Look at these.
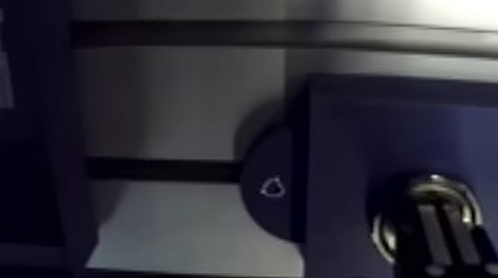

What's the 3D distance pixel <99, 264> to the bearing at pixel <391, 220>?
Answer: 12.1 centimeters.
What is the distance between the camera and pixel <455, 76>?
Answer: 18.4 centimeters.
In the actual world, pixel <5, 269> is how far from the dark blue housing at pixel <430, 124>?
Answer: 15.7 centimeters.
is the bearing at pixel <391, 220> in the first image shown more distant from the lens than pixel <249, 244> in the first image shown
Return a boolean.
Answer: False
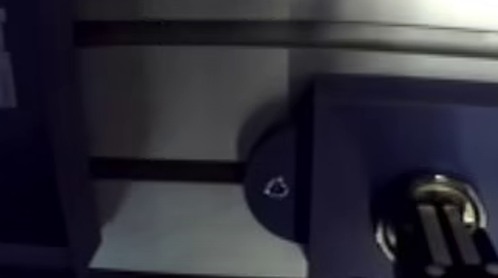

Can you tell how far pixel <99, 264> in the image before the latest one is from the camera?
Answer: 23.2 centimeters.
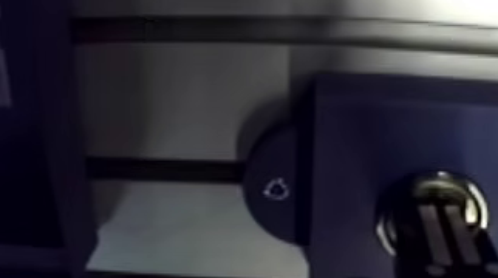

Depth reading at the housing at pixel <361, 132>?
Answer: 16.5 centimeters.
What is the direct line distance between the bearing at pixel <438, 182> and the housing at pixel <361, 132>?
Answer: 2.7 centimeters.
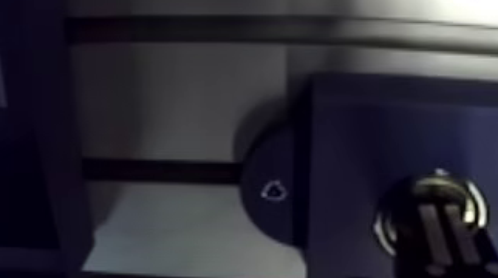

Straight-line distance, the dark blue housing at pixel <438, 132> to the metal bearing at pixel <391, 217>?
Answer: 2.8 centimeters.
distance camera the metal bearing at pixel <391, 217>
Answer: 16.8 centimeters.
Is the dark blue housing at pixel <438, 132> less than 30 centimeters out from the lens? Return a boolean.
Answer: True
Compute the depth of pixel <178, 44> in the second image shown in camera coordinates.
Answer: 19.3 centimeters.
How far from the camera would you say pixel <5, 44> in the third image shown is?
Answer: 18.4 centimeters.
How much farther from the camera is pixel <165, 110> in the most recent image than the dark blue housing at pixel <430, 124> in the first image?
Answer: 2.7 centimeters.
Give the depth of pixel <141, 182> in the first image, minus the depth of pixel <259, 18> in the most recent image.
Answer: 3.2 centimeters.
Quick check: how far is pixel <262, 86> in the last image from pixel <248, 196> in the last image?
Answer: 3.6 centimeters.
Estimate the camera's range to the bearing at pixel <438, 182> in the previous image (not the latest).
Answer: 16.5 centimeters.
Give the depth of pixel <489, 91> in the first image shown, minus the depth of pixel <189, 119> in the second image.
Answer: -2.6 centimeters.
